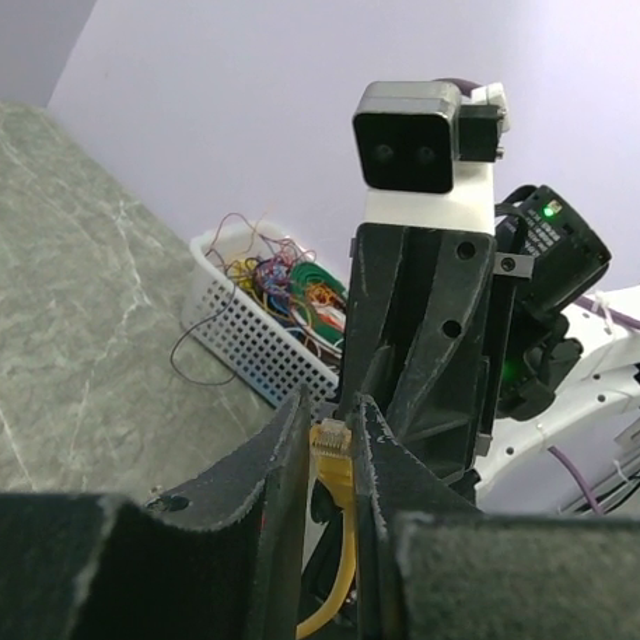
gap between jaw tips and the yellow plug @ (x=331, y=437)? 1.0 cm
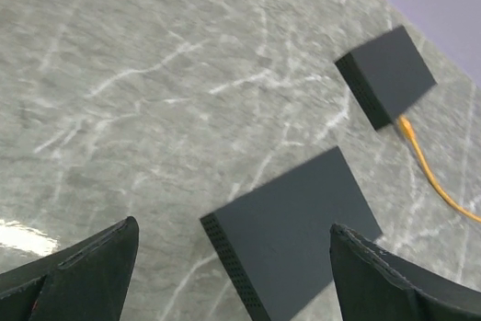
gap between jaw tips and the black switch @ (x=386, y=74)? 37.6 cm
